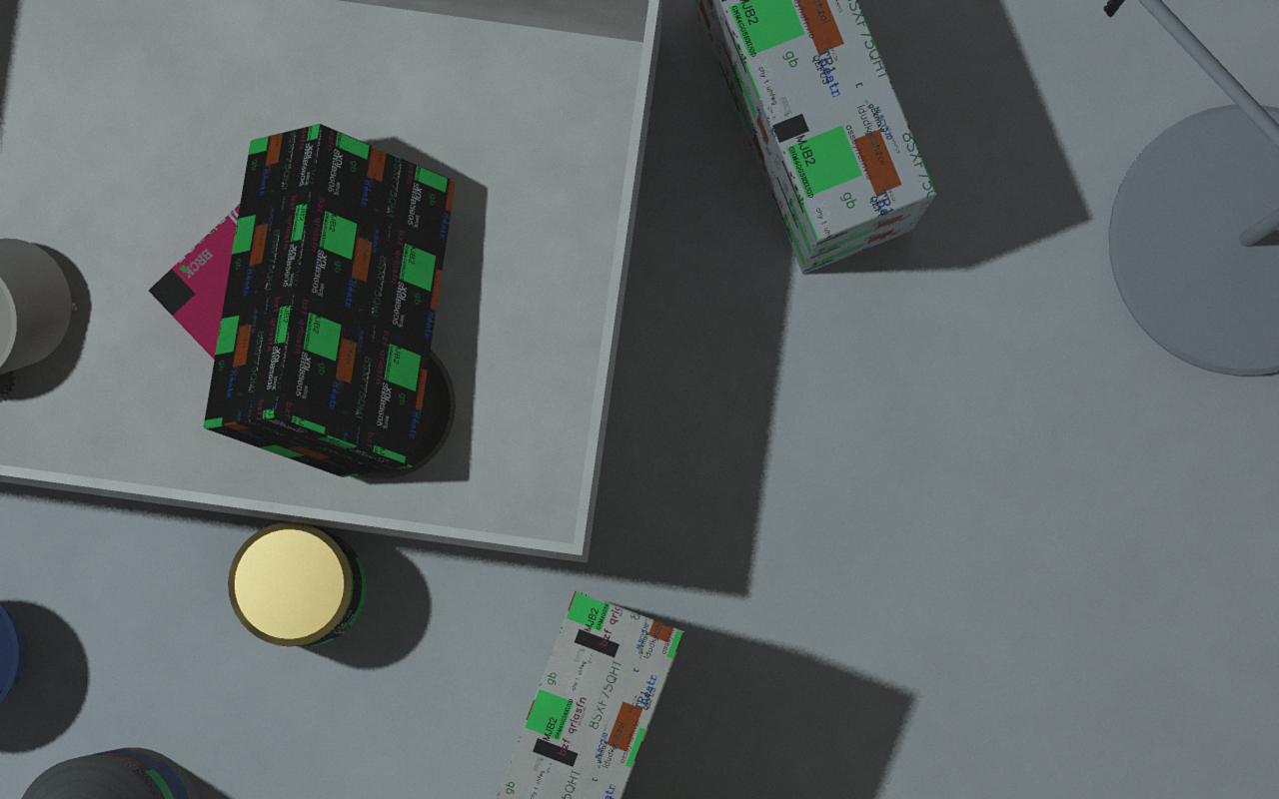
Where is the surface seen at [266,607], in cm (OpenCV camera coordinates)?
(-19.8, 11.1, 220.0)

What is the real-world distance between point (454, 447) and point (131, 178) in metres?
0.237

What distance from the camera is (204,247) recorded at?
2.302 meters

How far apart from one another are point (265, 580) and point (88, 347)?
0.210 metres

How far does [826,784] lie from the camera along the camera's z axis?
2.316 m

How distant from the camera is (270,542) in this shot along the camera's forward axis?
7.223ft

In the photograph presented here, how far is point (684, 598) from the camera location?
2.322 meters

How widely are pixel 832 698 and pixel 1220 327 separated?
0.300 meters

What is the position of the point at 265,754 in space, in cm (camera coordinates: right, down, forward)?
(-20.9, 19.9, 231.7)

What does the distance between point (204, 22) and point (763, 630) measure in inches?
18.32

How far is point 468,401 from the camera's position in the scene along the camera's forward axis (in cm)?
232.5

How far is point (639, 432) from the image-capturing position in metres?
2.327

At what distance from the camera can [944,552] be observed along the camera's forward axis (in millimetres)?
2323

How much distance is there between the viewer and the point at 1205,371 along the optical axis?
2.329 m
